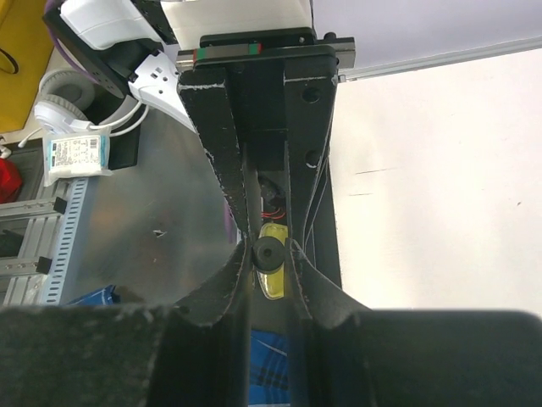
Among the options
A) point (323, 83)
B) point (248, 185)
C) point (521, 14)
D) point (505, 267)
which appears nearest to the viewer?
point (323, 83)

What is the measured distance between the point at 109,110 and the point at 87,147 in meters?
0.131

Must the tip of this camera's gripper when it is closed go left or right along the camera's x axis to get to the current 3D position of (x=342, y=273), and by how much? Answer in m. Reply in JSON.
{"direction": "right", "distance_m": 0.109}

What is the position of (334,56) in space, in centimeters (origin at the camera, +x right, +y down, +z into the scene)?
(2.6, -6.2, 13.5)

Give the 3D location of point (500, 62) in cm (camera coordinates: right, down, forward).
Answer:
(41.1, -26.2, 58.9)

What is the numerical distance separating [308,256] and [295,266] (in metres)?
0.426

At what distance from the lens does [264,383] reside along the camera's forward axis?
16.30 inches

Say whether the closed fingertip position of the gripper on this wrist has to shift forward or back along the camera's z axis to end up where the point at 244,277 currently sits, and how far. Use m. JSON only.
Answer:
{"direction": "back", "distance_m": 0.051}

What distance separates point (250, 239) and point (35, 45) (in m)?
2.587

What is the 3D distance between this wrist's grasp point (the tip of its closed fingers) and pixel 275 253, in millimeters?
13

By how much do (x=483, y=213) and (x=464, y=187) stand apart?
48 mm

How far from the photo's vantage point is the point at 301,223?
0.176 metres

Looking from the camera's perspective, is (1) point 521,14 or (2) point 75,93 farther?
(2) point 75,93

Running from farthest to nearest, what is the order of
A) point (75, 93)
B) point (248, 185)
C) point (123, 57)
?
point (75, 93), point (123, 57), point (248, 185)

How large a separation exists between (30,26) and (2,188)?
102.8 cm

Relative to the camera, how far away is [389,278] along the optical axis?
1.589 feet

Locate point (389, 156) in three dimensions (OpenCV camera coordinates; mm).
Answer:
(202, -88, 564)

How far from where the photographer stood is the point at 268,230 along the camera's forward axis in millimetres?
183

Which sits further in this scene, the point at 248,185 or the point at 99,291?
the point at 99,291

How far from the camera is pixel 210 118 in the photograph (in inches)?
5.81

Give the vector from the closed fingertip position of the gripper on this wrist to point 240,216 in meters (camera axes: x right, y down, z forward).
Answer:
(-0.016, -0.013, 0.029)

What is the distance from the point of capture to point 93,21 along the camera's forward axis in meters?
0.330

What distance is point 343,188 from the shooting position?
22.05 inches

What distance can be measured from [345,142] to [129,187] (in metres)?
0.428

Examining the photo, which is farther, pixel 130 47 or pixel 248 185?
pixel 130 47

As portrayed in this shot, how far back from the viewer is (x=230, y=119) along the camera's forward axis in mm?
148

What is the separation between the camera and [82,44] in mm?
377
